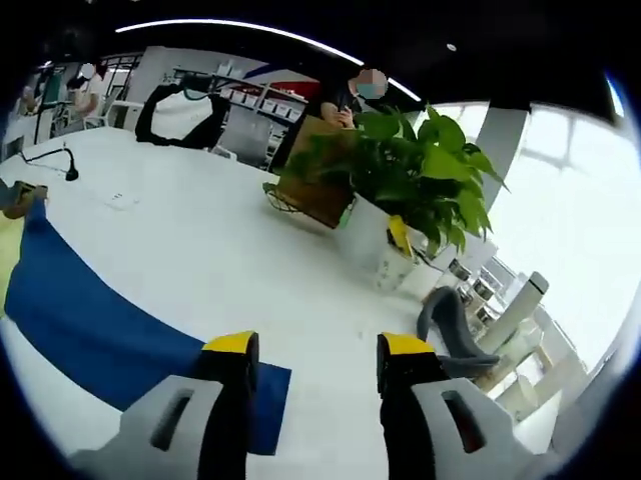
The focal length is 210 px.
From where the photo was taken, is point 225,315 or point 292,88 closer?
point 225,315

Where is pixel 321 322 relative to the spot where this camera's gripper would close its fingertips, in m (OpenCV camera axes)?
(-0.008, 0.048, 0.120)

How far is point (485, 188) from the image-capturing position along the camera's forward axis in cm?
159.8

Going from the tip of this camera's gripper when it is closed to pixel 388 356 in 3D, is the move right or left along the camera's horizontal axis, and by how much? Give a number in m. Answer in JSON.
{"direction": "right", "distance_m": 0.020}

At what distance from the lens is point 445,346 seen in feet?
0.95

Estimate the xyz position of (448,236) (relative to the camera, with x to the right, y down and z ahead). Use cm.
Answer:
(23.9, -0.5, 33.9)

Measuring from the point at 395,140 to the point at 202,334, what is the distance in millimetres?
389

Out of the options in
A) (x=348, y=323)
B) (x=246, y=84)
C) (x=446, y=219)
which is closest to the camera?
(x=348, y=323)

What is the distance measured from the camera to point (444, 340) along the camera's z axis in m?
0.30

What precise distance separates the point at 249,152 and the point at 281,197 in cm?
131.3

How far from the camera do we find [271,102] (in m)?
3.86

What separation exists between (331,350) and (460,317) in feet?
0.79

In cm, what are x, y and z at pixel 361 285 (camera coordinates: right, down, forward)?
(7.6, 8.4, 36.8)

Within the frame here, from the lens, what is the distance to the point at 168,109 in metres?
0.65

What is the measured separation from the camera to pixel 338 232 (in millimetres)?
555

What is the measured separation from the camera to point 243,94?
12.180ft

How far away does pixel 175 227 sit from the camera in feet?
0.88

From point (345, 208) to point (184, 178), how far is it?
16.54 inches

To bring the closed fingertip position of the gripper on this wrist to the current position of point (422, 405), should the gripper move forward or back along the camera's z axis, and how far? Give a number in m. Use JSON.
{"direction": "back", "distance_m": 0.082}

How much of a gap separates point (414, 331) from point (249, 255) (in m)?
0.29

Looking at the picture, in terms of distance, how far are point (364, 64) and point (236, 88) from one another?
2.91m

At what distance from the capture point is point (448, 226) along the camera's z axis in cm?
32.6

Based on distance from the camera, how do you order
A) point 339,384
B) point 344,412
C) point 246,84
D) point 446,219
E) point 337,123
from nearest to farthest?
1. point 344,412
2. point 339,384
3. point 446,219
4. point 337,123
5. point 246,84

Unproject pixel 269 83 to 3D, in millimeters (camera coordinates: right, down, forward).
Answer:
(-1108, -3540, 3753)

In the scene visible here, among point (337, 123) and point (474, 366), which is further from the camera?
point (337, 123)

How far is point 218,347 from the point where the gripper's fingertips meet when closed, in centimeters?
7.4
